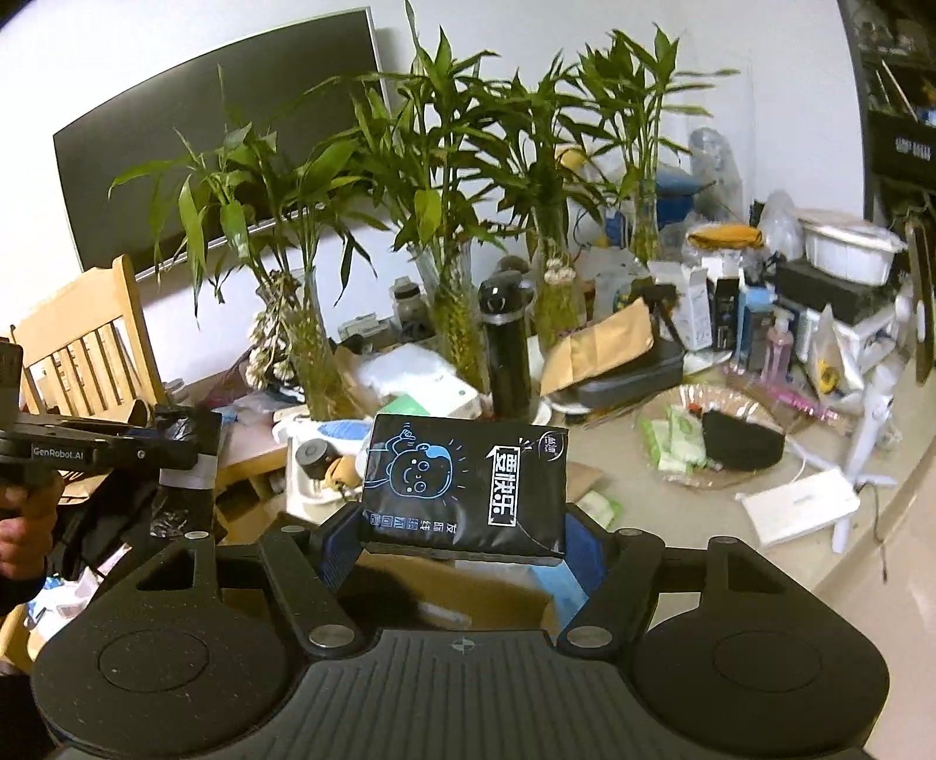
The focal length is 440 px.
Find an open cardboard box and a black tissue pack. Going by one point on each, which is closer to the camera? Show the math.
Open cardboard box: pixel (445, 585), depth ~ 30.1 cm
Black tissue pack: pixel (463, 480), depth ~ 12.8 cm
Comparison: 12.8 < 30.1
Closer: black tissue pack
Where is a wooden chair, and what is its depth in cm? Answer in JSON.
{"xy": [88, 345], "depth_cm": 64.1}
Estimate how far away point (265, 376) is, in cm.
48.0
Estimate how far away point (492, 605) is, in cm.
28.7
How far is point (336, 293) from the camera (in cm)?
121.4
